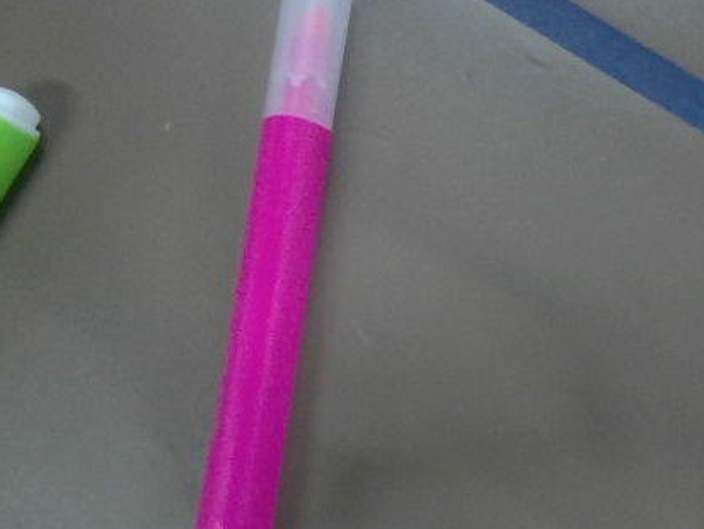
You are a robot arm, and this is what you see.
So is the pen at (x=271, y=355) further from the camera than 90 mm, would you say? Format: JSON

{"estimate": true}

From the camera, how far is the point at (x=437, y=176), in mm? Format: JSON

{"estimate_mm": 178}

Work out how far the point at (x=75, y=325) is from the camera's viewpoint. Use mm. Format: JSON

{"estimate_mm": 180}

